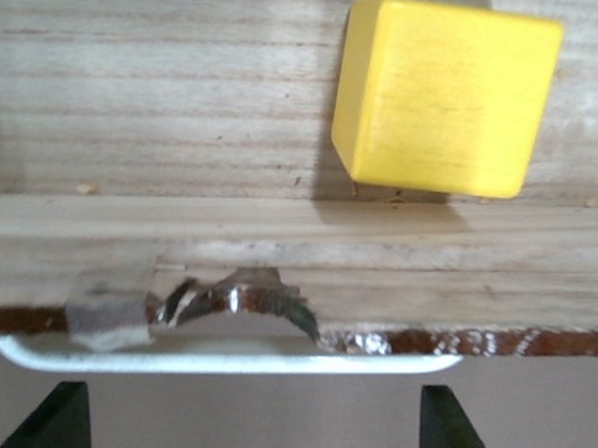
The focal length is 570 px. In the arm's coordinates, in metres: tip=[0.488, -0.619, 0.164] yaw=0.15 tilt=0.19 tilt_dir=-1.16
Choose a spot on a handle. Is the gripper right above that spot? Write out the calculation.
Handle: pixel (226, 354)
Where the gripper would land: (255, 312)
Error right in the picture ≈ -0.013 m
Error up in the picture ≈ -0.022 m
Picture right, in the arm's axes = (cos(yaw), sin(yaw)) = (cos(0.15), sin(0.15)) = (0.989, 0.149)
Picture up, in the arm's axes = (-sin(yaw), cos(yaw)) = (-0.149, 0.989)
Move = error right * picture right + error up * picture up = -0.013 * (0.989, 0.149) + (-0.022) * (-0.149, 0.989) = (-0.010, -0.024) m
Goal = tip + move = (0.488, -0.619) + (-0.010, -0.024) = (0.478, -0.643) m
Distance to move = sqrt((-0.010)^2 + (-0.024)^2) = 0.026 m
Lined up (within 0.02 m)? 0.026 >= 0.02, so no
